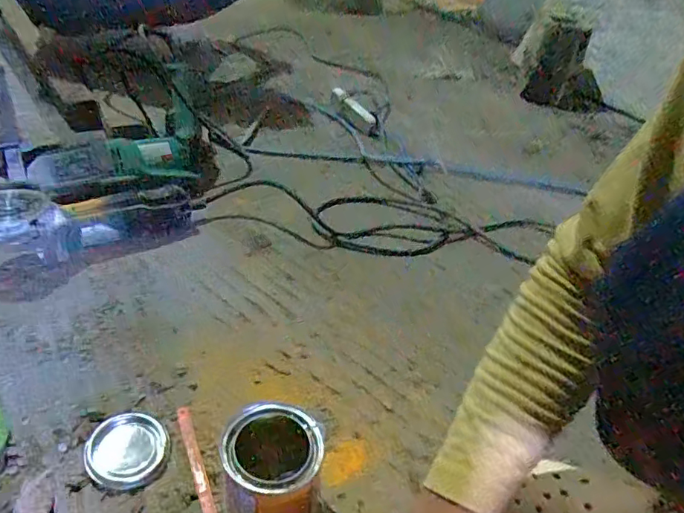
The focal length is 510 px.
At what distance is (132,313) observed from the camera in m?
0.634

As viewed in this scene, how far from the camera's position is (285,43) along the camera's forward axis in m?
1.103

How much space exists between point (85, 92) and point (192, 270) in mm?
531

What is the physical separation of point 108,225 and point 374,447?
0.467m

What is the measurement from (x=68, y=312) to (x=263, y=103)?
596mm

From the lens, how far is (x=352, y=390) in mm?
590

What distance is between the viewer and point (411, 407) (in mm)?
581

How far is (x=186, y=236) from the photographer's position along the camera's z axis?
0.768 meters

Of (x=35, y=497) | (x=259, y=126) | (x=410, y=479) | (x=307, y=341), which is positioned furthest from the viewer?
(x=259, y=126)

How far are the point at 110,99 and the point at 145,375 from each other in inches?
27.33

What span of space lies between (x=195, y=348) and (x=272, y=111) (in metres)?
0.621

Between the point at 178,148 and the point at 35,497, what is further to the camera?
the point at 178,148

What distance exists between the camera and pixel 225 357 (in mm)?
600

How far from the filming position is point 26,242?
0.645 m

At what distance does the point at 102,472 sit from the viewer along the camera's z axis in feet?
1.527

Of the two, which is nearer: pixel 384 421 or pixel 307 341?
pixel 384 421

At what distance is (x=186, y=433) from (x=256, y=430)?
0.130m

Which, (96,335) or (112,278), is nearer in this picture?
(96,335)

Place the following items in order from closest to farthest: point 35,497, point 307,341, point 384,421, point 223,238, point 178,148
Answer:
point 35,497 < point 384,421 < point 307,341 < point 223,238 < point 178,148

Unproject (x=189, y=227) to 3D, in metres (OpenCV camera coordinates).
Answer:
(-0.238, -0.046, 0.772)

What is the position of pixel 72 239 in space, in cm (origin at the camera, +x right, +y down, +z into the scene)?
(-37.3, -2.3, 67.1)

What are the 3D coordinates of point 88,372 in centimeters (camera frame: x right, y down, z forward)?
(-28.6, 13.1, 54.9)

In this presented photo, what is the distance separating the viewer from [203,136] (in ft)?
2.946
